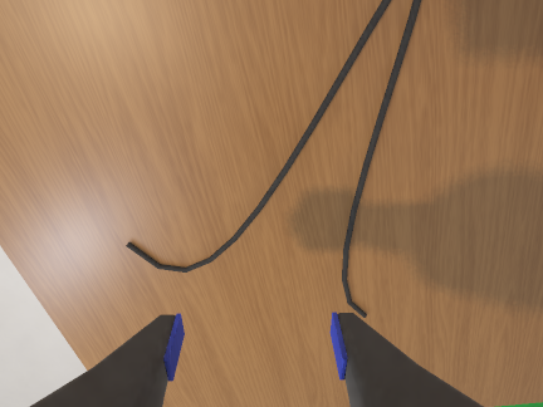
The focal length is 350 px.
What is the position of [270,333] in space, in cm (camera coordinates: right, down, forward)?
(-0.1, 9.5, 25.9)

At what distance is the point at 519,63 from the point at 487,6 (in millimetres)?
32

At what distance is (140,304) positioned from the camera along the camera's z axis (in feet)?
0.804

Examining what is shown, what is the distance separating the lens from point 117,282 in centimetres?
23.5

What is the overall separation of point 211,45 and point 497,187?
171mm

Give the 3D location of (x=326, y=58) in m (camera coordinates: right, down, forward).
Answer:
(0.026, -0.069, 0.165)

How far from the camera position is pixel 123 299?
243 mm

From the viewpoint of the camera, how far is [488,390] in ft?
0.949

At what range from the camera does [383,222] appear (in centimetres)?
21.1

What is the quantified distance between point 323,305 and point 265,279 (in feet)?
0.151

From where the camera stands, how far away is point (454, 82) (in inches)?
6.71

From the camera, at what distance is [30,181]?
19.7 centimetres

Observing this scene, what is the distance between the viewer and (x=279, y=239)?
217mm

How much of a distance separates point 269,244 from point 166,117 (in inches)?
3.80

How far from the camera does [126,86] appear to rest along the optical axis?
0.561 ft

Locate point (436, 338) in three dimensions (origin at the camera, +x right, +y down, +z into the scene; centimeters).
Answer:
(12.0, 9.8, 26.0)
